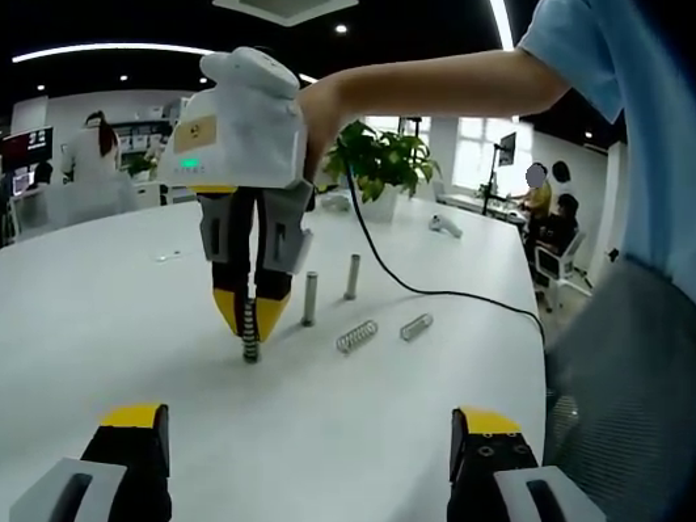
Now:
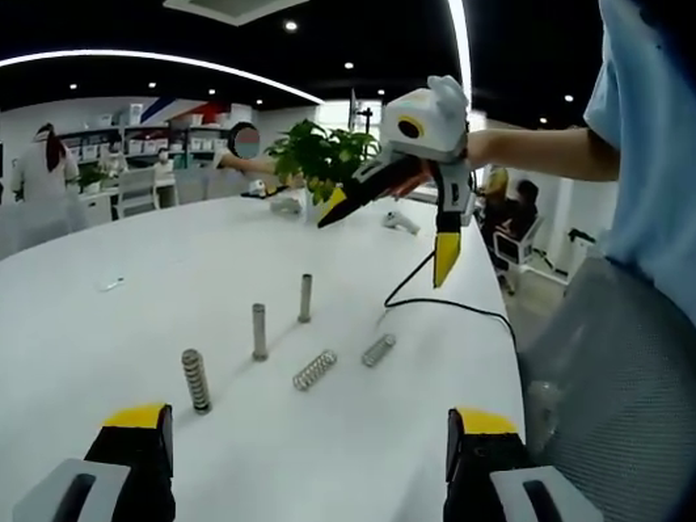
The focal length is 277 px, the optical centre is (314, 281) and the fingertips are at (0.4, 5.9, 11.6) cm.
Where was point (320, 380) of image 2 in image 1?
[361, 347]
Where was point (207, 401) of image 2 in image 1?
[257, 353]
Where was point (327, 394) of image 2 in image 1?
[367, 358]
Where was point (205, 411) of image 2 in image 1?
[254, 360]
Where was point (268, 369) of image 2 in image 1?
[314, 333]
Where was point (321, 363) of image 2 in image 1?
[364, 332]
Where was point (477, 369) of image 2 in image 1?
[505, 357]
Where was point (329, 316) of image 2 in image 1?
[373, 296]
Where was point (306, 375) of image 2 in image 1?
[349, 339]
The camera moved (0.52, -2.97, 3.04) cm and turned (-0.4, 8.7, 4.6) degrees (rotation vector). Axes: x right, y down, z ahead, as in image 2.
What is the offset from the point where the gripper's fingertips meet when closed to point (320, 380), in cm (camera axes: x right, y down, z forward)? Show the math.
Match in image 1: (361, 347)
Lens distortion: too large to triangulate
Depth by eye ≈ 24.0 cm
Right of the camera ≈ 0.6 cm
Down from the camera ≈ 9.0 cm
From the fingertips = (right, down, depth) − fingertips = (0.6, 9.0, 24.0) − (0.4, 5.9, 11.6) = (0.2, 3.1, 12.4) cm
If I closed now, would that point be between the fingertips? no
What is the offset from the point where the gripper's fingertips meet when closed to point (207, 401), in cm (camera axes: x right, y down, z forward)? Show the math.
Match in image 1: (257, 353)
Lens distortion: too large to triangulate
Depth by eye ≈ 19.4 cm
Right of the camera ≈ -8.5 cm
Down from the camera ≈ 9.6 cm
From the fingertips = (right, down, depth) − fingertips = (-8.5, 9.6, 19.4) − (0.4, 5.9, 11.6) = (-8.9, 3.7, 7.8) cm
If I closed now, would that point be between the fingertips? no
